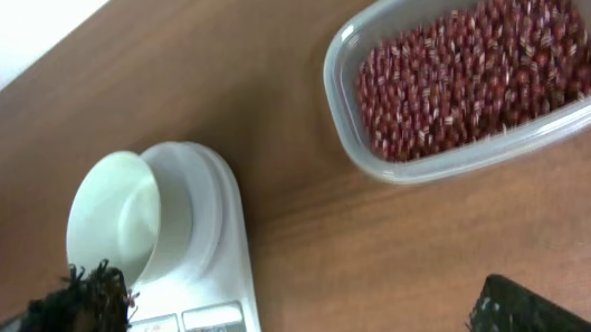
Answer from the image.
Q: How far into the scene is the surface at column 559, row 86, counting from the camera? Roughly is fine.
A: 8 inches
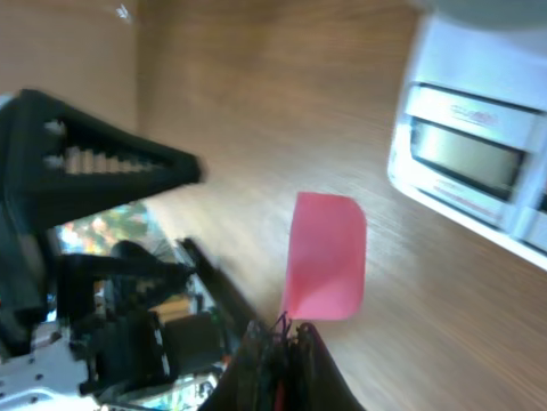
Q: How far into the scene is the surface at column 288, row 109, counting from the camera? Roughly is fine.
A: 13 inches
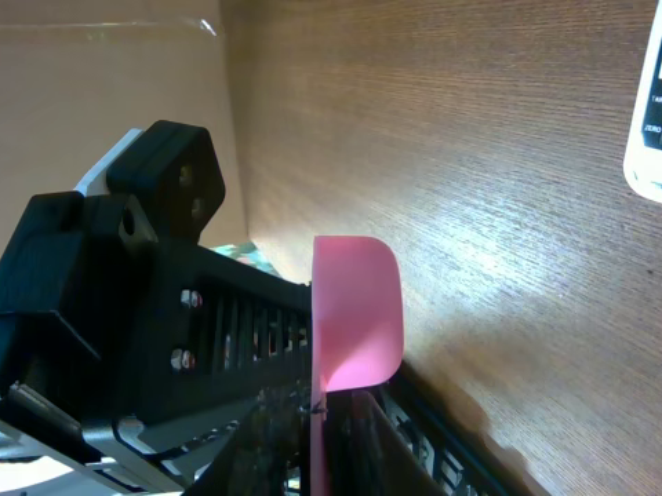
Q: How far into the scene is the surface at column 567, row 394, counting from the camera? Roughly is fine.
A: 10 inches
